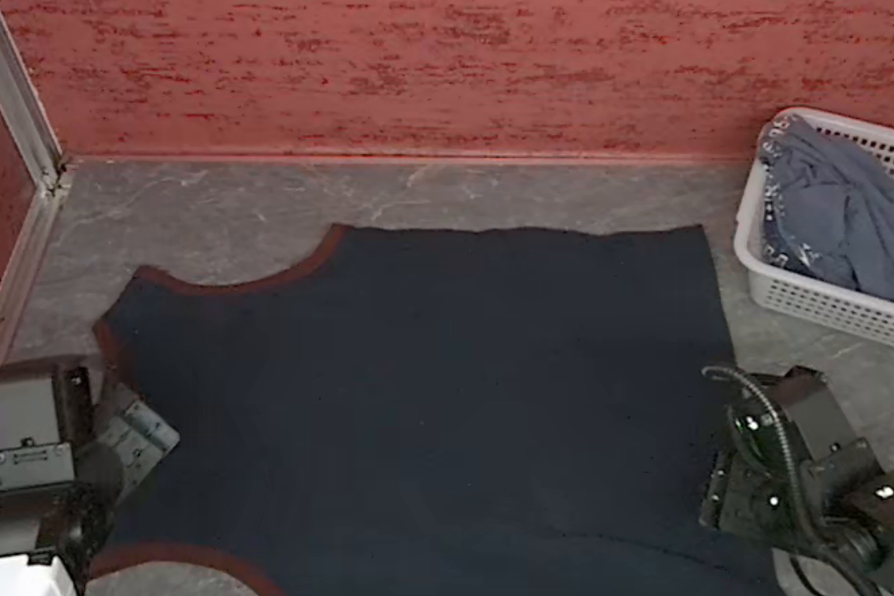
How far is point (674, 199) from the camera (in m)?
1.215
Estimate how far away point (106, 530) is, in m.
0.622
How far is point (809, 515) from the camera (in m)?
0.650
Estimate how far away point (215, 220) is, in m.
1.180
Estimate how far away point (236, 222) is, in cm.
118.2
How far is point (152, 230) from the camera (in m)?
1.169
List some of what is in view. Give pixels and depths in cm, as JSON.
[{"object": "grey blue tank top", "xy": [829, 210], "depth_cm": 103.7}]
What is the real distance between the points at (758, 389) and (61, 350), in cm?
74.8
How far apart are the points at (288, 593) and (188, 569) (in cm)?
9.6
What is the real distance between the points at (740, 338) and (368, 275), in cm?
42.3
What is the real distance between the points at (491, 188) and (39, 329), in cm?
54.5
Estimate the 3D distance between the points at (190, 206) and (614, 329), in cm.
53.6
